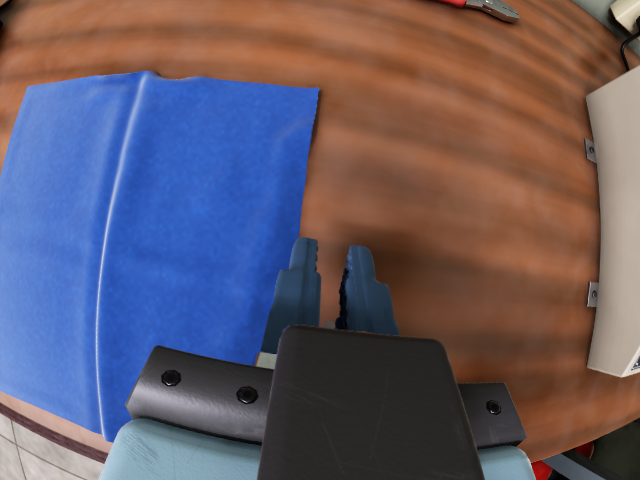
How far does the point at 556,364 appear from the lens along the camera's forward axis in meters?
0.219

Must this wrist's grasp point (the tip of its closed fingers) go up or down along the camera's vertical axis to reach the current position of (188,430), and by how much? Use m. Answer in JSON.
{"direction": "down", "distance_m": 0.026}

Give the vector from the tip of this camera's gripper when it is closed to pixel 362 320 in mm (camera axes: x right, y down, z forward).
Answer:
(10, 15, -53)

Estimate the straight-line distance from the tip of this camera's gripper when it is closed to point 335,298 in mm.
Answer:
51

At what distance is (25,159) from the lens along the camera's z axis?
7.05 inches

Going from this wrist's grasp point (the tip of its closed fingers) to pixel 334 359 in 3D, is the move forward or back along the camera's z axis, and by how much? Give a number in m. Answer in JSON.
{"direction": "back", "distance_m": 0.109}

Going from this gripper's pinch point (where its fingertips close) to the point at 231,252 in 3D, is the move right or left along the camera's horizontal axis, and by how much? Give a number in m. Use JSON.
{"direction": "left", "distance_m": 0.060}

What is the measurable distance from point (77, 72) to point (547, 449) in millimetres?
565

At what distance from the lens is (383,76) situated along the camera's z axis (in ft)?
0.718

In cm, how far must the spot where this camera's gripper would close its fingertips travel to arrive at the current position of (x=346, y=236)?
5.2

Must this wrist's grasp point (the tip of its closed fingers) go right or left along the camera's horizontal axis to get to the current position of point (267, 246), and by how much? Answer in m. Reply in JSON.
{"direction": "left", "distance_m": 0.036}

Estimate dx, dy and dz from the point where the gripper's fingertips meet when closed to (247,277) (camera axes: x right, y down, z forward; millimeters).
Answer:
(-49, 10, 31)

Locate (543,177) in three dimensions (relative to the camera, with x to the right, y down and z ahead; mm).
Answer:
(199, -56, 231)

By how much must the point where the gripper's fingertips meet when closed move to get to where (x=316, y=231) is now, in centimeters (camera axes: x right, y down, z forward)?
(-0.7, -1.8, 4.6)

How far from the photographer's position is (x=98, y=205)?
0.183m

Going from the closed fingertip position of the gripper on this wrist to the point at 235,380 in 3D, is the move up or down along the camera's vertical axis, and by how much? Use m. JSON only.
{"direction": "down", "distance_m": 0.019}

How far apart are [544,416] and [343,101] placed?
0.329 m

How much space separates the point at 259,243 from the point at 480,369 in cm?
18.9

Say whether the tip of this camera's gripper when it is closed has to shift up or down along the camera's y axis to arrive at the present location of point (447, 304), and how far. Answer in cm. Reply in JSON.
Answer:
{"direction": "down", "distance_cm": 3.3}

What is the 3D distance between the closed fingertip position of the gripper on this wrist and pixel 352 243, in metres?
0.052
